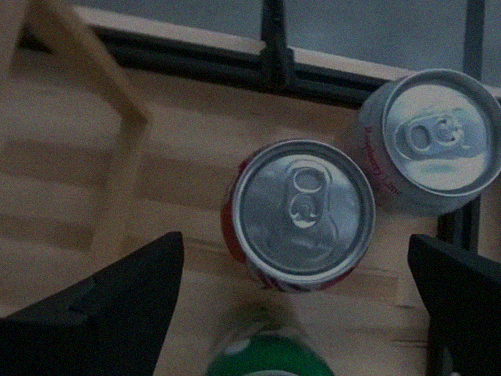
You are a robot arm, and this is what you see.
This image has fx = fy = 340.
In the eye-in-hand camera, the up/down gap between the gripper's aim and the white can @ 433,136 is 27mm up.
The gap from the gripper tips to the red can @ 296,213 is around 22mm.
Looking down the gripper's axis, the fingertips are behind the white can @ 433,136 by 42mm.
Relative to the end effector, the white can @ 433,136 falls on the right.
